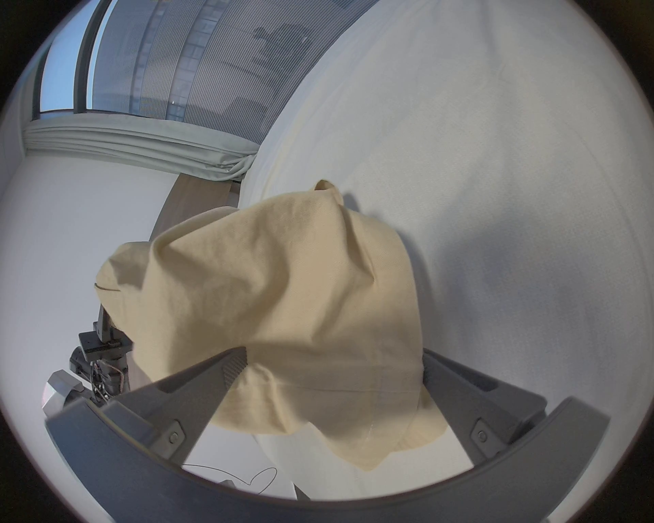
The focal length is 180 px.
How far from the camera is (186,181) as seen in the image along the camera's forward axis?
0.93 m

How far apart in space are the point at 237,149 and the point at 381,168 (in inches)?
47.13

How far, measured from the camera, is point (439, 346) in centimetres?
9.4

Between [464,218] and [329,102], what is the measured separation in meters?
0.36

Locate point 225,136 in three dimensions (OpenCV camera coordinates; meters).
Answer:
(-0.634, -0.793, 0.877)

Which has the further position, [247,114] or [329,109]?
[247,114]

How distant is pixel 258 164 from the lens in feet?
2.69

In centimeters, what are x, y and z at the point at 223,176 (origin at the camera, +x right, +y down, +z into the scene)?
(-68.8, -57.4, 101.6)

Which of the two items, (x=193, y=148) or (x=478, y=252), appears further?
(x=193, y=148)

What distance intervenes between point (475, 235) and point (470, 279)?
2.7cm

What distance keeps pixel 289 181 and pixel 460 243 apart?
34.9cm

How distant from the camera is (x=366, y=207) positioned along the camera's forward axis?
6.58 inches

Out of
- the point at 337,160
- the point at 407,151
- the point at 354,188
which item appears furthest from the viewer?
the point at 337,160

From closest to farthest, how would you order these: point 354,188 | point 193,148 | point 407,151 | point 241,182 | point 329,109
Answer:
point 407,151, point 354,188, point 329,109, point 193,148, point 241,182

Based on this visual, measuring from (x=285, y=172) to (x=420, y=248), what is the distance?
14.95 inches

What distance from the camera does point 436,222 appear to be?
10.9 centimetres

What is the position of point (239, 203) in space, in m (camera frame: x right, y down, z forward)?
(-0.560, -0.381, 1.041)

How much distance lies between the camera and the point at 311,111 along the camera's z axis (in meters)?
0.35

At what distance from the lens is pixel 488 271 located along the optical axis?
0.258ft

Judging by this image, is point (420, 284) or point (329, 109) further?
point (329, 109)

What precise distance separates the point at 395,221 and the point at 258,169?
0.82 m

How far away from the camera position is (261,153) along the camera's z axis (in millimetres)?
837

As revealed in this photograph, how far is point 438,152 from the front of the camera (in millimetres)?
109
